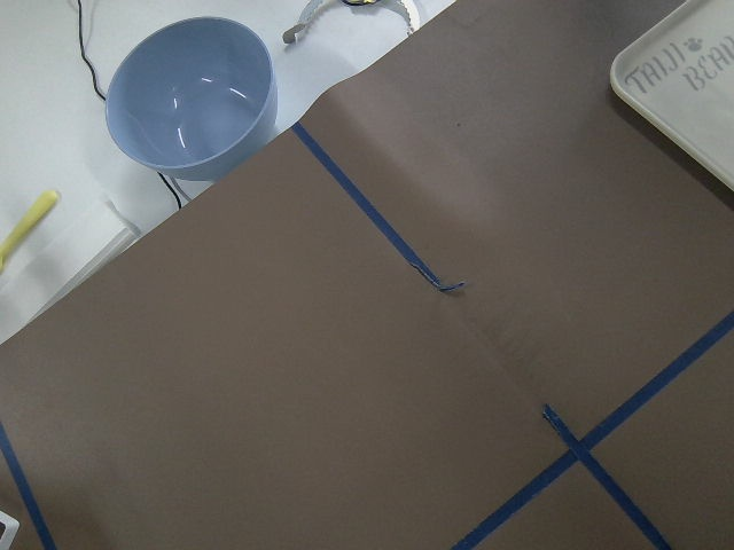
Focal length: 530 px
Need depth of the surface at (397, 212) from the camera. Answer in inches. 19.7 inches
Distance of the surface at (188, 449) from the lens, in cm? 46.5 centimetres
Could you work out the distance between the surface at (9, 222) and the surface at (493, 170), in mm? 613 millimetres
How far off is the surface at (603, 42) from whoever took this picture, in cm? 51.9 centimetres
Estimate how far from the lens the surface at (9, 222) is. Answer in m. 0.690 metres
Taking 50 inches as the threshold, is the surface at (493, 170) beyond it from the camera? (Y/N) N
